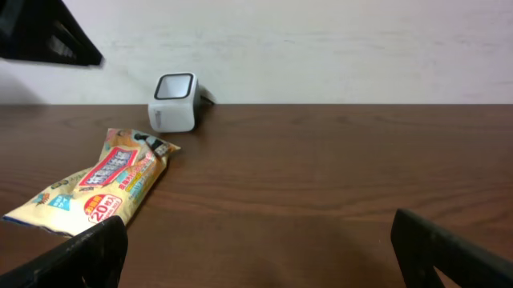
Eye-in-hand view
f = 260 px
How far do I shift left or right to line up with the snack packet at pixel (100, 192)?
19.1 cm left

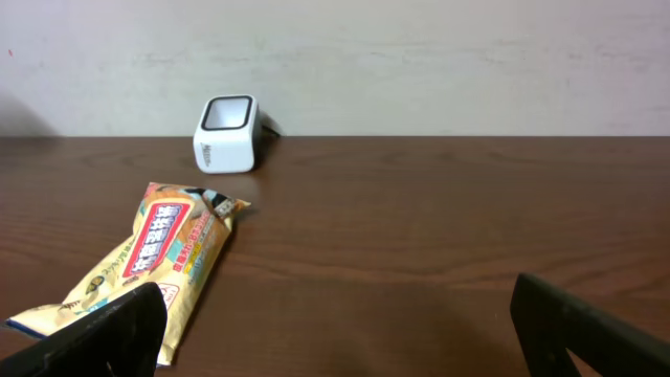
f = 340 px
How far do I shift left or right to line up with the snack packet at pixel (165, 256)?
14.9 cm left

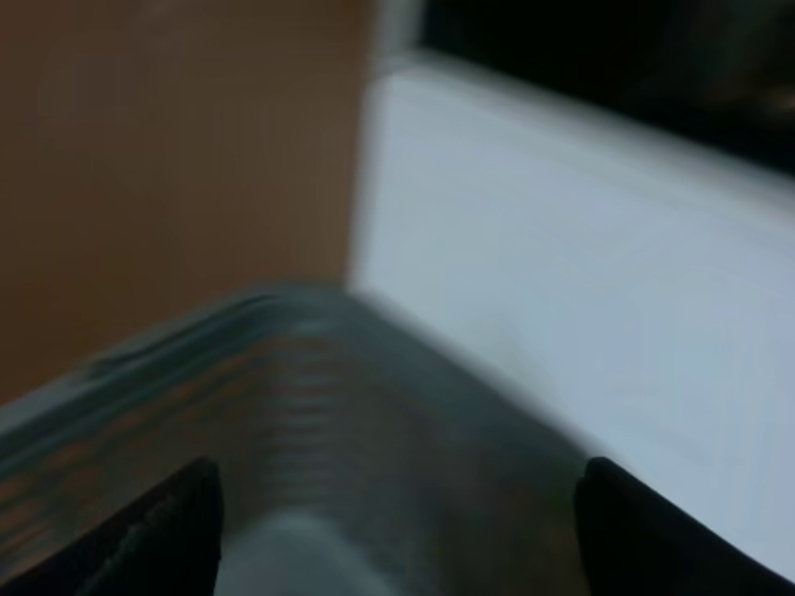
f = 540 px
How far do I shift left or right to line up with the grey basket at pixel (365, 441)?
2.5 cm left

